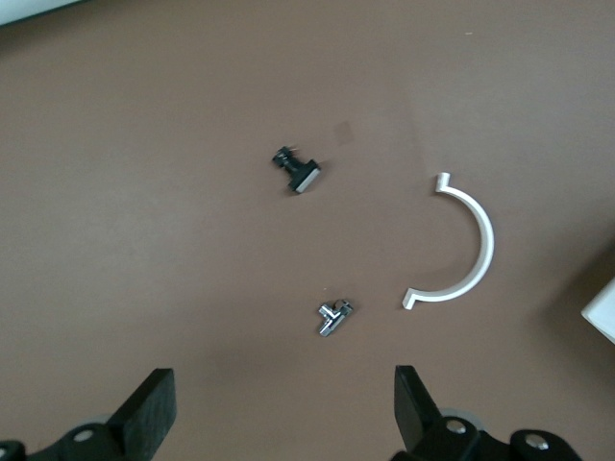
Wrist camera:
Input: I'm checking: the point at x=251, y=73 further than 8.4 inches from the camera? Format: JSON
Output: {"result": true}
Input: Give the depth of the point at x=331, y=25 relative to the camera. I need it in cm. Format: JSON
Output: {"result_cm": 51.5}
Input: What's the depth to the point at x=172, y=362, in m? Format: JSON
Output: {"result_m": 0.570}
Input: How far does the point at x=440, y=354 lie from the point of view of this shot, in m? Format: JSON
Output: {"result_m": 0.535}
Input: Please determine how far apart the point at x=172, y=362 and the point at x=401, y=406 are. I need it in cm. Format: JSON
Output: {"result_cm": 51.0}
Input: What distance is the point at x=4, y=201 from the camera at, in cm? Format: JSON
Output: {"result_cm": 57.2}
